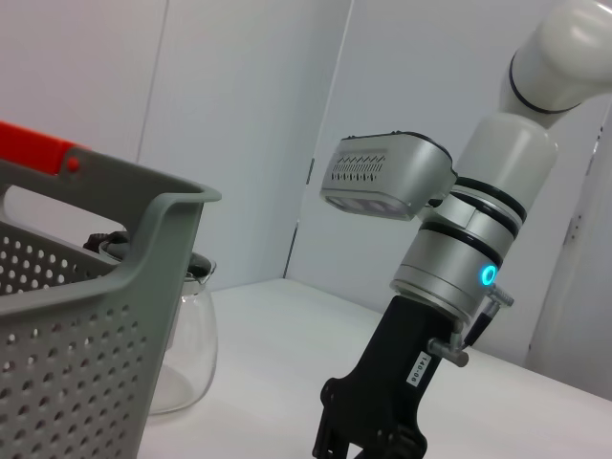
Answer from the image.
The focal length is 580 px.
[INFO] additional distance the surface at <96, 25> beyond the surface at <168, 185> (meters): 0.183
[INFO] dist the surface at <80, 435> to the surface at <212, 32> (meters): 0.509
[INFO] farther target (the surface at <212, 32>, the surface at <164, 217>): surface at <212, 32>
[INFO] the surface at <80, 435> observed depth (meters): 0.259
